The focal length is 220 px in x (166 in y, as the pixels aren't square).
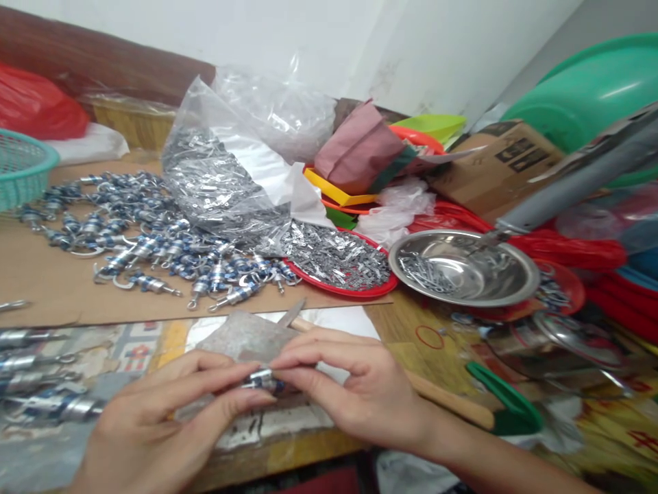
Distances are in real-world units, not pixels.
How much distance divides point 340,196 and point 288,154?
0.637ft

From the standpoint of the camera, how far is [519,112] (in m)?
0.482

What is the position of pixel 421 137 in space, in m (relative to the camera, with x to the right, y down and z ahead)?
(0.174, -0.282, 0.461)

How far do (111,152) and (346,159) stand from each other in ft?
1.824

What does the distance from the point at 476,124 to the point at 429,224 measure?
0.487m

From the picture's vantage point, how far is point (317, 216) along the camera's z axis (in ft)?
1.435

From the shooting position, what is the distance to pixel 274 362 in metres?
0.149

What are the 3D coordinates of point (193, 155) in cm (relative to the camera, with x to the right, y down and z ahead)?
(-22.1, -19.9, 32.5)

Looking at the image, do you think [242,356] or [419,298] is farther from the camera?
[419,298]

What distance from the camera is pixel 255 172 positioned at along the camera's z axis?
0.364 meters

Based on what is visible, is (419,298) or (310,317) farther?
(419,298)

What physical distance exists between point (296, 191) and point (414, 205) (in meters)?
0.280

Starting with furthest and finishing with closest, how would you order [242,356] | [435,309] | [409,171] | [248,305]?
[409,171] → [435,309] → [248,305] → [242,356]

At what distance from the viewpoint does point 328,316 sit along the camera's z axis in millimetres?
318

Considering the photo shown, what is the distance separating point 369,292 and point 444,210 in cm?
32.6

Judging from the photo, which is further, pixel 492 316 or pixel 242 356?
pixel 492 316

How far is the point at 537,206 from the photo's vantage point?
0.264m

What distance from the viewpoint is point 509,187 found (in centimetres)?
45.3

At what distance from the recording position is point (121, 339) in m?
0.197

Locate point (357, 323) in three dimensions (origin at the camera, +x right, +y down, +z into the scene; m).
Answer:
(0.039, 0.148, 0.327)

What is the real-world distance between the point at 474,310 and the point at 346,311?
9.08 inches

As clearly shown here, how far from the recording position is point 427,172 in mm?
516

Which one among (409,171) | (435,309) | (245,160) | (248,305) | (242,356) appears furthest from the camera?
(409,171)
